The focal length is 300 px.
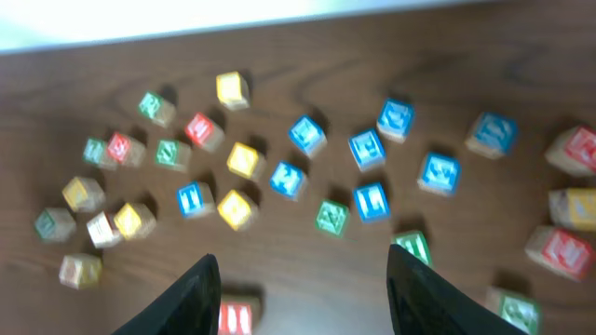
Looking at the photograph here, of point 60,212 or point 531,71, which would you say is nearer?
point 531,71

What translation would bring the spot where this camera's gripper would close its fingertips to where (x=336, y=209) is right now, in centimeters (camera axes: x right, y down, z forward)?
(4.4, 1.1, 22.4)

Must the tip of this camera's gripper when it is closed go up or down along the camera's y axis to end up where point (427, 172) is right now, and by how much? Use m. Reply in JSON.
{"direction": "up", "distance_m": 0.028}

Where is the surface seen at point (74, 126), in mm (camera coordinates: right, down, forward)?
(-339, -61, 460)

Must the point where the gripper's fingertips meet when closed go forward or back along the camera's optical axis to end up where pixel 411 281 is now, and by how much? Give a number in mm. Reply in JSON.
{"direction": "back", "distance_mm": 20}

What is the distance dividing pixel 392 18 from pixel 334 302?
0.345 m

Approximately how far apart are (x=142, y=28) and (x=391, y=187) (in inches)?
16.32

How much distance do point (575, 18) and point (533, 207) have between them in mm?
211

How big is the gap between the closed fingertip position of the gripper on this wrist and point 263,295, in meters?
0.284

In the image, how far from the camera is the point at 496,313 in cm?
27.4

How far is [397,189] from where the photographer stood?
33.7 cm

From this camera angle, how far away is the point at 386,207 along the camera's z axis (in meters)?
0.308

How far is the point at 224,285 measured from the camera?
0.364m

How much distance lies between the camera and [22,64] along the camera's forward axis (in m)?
0.508

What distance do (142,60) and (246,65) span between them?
6.65 inches

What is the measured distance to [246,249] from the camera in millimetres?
365

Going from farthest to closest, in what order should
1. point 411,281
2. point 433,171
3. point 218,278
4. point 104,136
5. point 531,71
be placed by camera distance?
point 104,136 > point 531,71 > point 433,171 > point 218,278 > point 411,281

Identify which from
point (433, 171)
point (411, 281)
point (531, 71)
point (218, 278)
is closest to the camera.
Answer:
point (411, 281)

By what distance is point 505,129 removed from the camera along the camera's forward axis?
0.293 m

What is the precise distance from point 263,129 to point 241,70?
0.300 feet

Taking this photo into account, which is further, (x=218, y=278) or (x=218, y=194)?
(x=218, y=194)

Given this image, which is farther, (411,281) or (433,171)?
(433,171)

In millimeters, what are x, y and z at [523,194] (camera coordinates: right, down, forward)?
(235, 30, 307)

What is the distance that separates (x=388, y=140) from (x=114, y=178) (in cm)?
37.6

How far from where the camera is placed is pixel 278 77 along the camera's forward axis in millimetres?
393

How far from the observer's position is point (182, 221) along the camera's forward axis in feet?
1.282

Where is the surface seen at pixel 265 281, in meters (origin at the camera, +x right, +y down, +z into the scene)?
(-0.034, 0.135, 0.353)
